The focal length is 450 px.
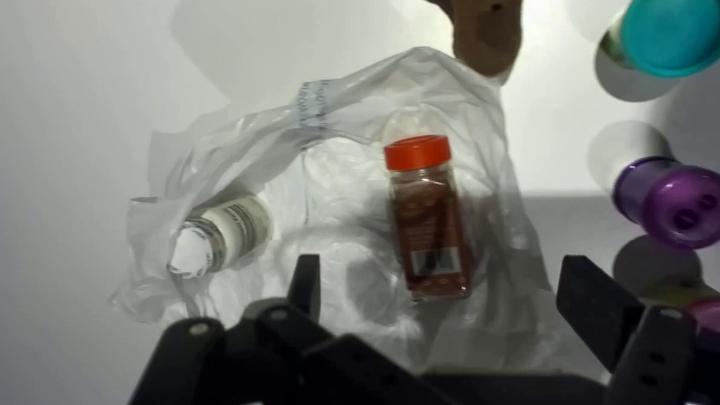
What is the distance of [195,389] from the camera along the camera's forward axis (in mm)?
87

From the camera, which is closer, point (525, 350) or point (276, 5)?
point (525, 350)

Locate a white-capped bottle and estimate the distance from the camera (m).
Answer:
[236,226], 0.308 m

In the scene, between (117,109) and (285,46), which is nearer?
(285,46)

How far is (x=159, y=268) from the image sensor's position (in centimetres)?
29.3

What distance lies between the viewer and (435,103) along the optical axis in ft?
0.97

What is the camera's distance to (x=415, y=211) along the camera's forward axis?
28.6cm

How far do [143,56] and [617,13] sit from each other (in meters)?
0.34

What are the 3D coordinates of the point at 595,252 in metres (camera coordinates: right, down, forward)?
(0.163, 0.035, 0.310)

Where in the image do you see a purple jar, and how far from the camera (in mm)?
(675, 202), 239 mm

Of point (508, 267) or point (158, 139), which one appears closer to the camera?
point (508, 267)

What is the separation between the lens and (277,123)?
28.3 centimetres

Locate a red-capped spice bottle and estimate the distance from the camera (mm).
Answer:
(431, 230), 286 mm

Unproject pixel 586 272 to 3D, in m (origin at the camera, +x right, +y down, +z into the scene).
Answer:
(0.072, 0.022, 0.143)

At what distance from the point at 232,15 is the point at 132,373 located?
35.3 centimetres

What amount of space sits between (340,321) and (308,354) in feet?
0.91

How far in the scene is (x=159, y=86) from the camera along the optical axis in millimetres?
360

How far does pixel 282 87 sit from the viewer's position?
0.34 meters

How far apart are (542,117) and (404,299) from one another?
6.48 inches

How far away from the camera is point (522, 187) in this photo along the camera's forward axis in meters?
0.31
